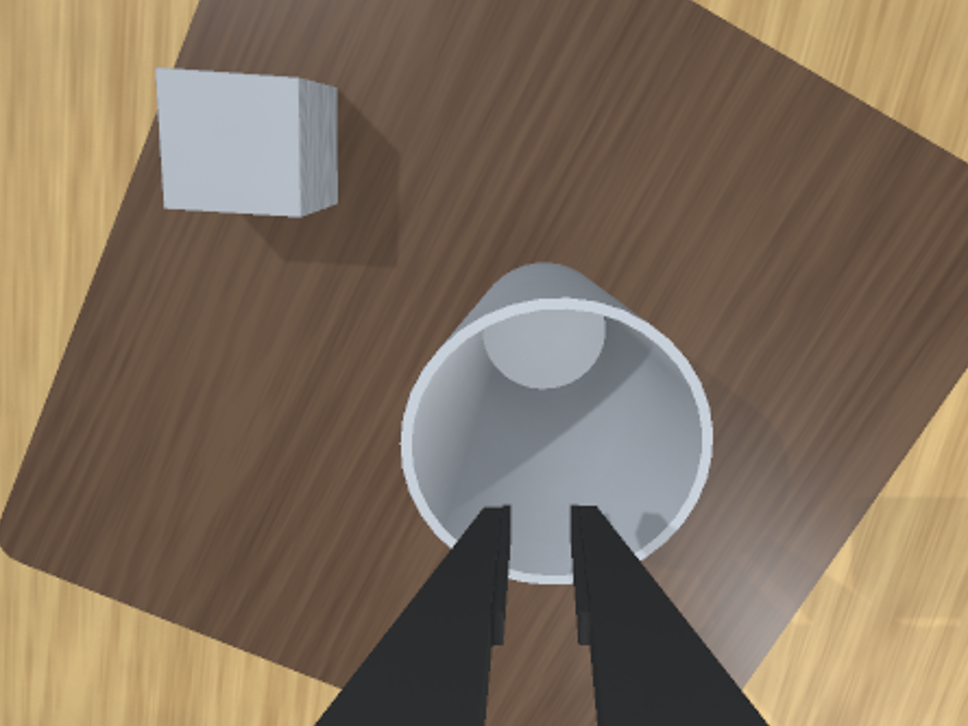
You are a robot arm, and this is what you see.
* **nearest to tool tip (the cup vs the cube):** cup
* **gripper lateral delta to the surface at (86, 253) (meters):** 0.195 to the left
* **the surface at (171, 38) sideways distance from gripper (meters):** 0.148 to the left
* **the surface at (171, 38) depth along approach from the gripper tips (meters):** 0.137
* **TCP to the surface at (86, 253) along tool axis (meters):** 0.137
